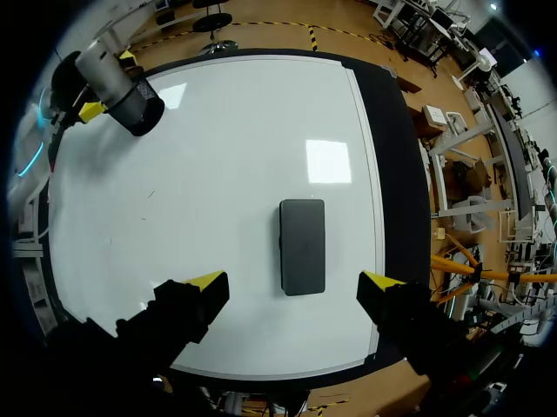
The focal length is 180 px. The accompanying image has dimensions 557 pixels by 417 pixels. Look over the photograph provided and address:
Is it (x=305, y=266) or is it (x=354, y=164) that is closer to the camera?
(x=305, y=266)

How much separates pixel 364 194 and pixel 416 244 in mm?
137

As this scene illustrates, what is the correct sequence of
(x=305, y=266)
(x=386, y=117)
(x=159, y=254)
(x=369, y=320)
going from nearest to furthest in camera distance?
(x=305, y=266)
(x=159, y=254)
(x=369, y=320)
(x=386, y=117)

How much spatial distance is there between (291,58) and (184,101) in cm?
21.5

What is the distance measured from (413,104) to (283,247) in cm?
138.5

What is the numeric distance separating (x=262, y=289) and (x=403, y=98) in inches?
18.00

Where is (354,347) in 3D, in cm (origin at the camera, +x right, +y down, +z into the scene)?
(10.8, 23.1, 22.4)

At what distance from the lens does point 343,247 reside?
239 millimetres

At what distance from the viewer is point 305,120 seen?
252 millimetres

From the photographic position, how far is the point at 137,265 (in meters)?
0.20

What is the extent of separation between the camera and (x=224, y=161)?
9.17 inches

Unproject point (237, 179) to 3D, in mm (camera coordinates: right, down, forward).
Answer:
(-69, -39, 232)

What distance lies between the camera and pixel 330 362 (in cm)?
21.7

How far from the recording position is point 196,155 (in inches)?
9.03

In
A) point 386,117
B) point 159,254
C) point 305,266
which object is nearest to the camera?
point 305,266

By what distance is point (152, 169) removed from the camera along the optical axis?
0.22 metres

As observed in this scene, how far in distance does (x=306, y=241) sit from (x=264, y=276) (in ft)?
0.26

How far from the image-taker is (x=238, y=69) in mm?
252

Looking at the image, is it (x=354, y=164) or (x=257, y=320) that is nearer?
(x=257, y=320)

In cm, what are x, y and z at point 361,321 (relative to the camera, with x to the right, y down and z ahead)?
(11.2, 17.5, 23.0)

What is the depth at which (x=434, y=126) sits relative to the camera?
93.5cm

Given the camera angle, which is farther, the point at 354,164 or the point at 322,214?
the point at 354,164

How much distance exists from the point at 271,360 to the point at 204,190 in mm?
273
